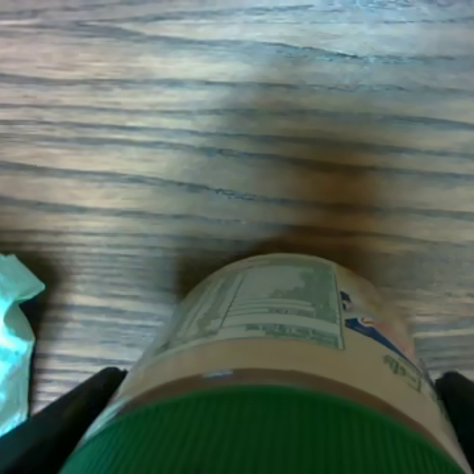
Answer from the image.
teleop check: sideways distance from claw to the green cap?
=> 5 millimetres to the left.
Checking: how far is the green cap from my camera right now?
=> 56 millimetres.
